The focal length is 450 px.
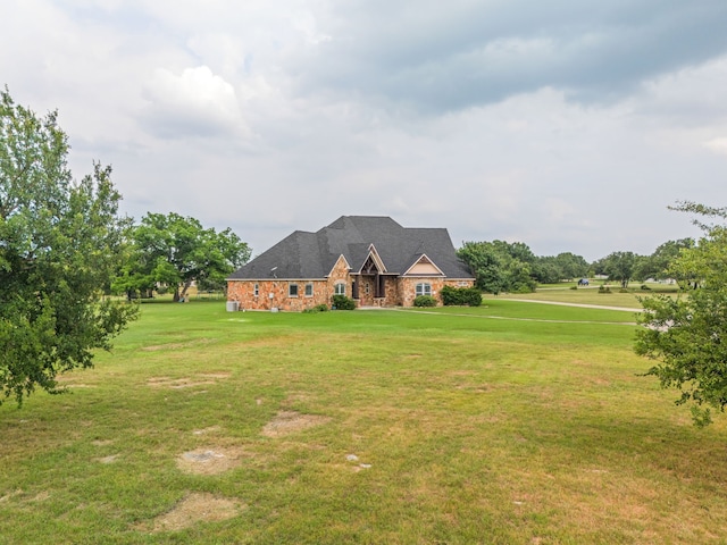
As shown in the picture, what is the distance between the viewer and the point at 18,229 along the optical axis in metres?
7.66

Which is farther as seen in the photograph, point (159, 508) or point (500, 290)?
point (500, 290)

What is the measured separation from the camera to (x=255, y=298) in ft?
143

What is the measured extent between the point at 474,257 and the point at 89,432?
45.6 meters

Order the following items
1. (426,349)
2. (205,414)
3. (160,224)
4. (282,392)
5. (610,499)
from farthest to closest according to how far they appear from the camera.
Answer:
(160,224), (426,349), (282,392), (205,414), (610,499)

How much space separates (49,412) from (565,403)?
39.1 ft

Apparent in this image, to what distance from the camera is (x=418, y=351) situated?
18.4 m

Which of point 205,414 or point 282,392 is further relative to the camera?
point 282,392

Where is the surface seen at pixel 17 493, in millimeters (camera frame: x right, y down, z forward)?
(-4792, 3061, 6242)

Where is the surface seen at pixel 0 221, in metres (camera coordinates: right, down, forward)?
(-5.86, -0.82, 7.28)

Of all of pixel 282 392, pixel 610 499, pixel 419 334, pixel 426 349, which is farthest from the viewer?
pixel 419 334

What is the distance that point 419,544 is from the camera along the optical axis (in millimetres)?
5055

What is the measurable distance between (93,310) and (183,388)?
4.11 meters

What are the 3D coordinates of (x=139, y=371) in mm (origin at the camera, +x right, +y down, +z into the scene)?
(-7149, 3167, 14359)

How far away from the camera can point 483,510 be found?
5.75m

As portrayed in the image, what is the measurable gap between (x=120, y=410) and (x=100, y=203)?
15.2 ft

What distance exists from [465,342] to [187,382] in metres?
12.8

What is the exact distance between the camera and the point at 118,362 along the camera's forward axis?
52.2 feet

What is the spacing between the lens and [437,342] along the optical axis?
21.2 metres

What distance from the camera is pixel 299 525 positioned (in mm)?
5383

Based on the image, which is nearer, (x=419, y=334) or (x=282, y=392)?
(x=282, y=392)

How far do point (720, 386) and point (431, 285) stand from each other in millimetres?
42495

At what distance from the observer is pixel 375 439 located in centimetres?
823
